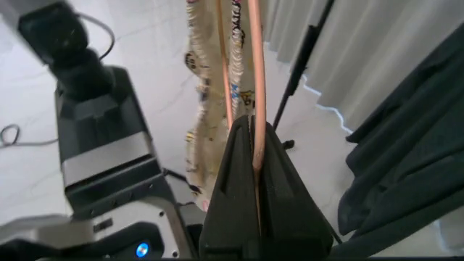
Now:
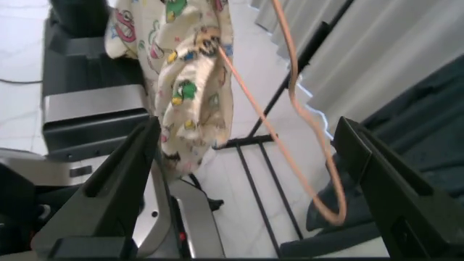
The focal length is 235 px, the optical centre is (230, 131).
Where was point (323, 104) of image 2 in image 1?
[333, 99]
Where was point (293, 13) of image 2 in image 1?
[284, 19]
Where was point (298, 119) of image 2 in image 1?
[311, 121]
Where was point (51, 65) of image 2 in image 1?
[64, 131]
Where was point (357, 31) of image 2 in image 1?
[350, 22]
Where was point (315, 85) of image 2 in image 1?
[320, 84]
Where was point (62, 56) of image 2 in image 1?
[72, 121]
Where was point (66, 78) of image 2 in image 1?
[78, 141]
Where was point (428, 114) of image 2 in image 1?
[436, 95]
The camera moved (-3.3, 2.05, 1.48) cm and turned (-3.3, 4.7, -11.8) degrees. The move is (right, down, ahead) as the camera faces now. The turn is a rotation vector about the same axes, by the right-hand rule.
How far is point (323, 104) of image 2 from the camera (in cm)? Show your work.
Match in image 1: (333, 99)
Lens distortion: small
With the camera's turn undone = (333, 99) rotated by (3.3, -4.7, 11.8) degrees = (317, 106)
Disparity in x = 317 - 323 = -6 px, too small to triangulate
Estimated depth ~ 158.6 cm
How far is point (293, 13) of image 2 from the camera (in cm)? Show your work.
Match in image 1: (284, 19)
Lens distortion: small
With the camera's turn undone = (284, 19) rotated by (3.3, -4.7, 11.8) degrees = (289, 16)
Disparity in x = 289 - 293 = -4 px, too small to triangulate
Estimated depth ~ 168.7 cm
